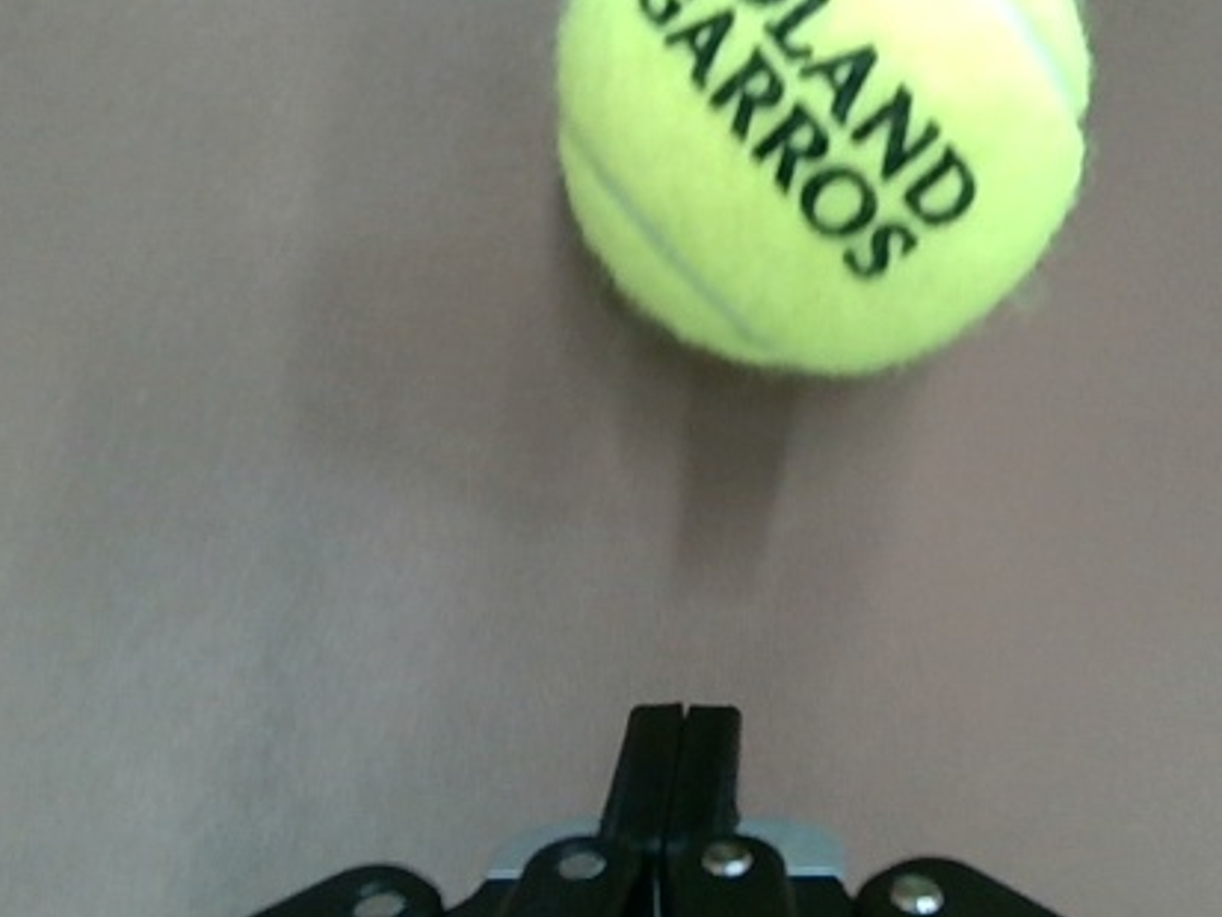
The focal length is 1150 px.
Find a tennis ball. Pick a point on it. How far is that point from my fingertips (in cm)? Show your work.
Where the fingertips would meet: at (685, 774), depth: about 16.4 cm
Tennis ball: at (824, 60), depth: about 12.1 cm
Ahead = object depth - fingertip depth = 12.1 - 16.4 = -4.3 cm
Right of the fingertips: about 1.7 cm
Down from the fingertips: about -9.2 cm
Straight-line distance = sqrt(ahead^2 + right^2 + down^2) = sqrt((-4.3)^2 + 1.7^2 + (-9.2)^2) = 10.3 cm
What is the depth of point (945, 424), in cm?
19.6
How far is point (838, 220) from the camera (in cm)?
12.6
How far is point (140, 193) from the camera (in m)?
0.161
